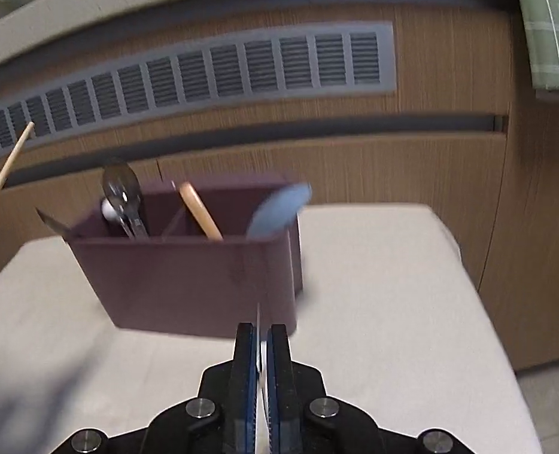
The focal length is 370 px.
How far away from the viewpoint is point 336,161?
42.5 cm

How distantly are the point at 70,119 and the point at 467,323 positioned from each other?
492mm

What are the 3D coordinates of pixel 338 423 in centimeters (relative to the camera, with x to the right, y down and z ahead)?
(1.4, 4.4, 7.4)

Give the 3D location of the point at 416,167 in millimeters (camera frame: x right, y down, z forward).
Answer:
(166, -72, 421)

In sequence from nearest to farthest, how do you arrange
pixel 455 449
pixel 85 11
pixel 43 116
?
1. pixel 455 449
2. pixel 85 11
3. pixel 43 116

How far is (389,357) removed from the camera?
259 millimetres

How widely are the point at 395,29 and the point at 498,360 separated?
333 millimetres

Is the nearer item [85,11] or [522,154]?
[85,11]

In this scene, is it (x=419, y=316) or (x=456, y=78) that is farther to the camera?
(x=456, y=78)

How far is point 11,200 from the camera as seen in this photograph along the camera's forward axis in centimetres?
46.4

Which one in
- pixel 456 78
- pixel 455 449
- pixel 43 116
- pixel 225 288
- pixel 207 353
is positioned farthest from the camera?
pixel 43 116

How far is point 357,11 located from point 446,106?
0.147 m

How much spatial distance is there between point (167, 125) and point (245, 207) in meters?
0.176

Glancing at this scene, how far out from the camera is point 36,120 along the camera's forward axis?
0.399 m

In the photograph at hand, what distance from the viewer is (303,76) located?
37.5cm

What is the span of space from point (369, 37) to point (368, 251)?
0.750 ft

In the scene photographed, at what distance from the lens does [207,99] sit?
39.1cm

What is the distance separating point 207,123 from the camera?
40.5 centimetres

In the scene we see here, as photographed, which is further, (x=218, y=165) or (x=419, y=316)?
(x=218, y=165)

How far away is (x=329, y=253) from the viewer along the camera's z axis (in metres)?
0.379

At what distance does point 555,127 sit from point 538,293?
11.58 inches

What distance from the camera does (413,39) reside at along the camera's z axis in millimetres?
345

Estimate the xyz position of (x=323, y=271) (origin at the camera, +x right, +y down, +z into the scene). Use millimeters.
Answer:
(43, 43, 355)
